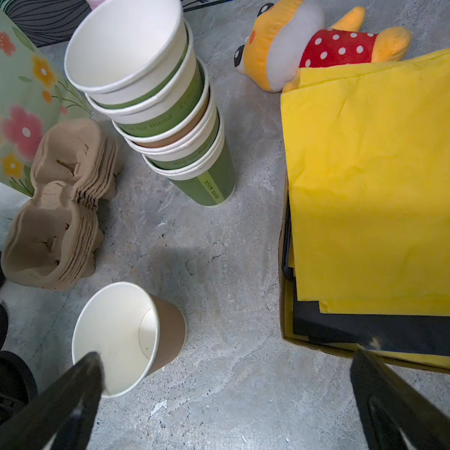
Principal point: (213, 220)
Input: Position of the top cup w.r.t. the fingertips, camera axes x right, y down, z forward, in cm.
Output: [-7.5, -17.7, 10.0]
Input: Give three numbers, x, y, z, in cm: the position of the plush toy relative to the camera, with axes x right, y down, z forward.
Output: [7.8, -20.6, 31.2]
